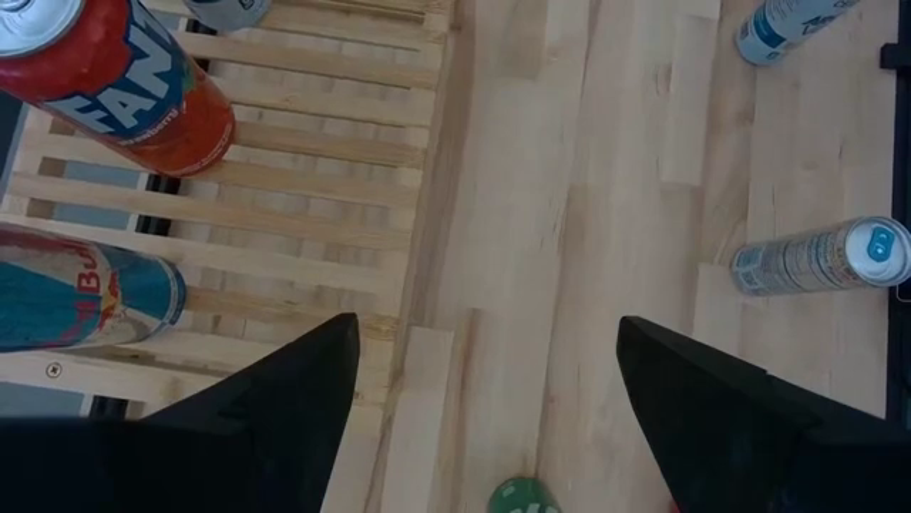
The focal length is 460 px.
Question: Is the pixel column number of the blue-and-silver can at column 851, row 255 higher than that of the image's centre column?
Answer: yes

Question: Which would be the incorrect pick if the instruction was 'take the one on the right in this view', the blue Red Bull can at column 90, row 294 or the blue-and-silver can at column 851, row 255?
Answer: the blue Red Bull can

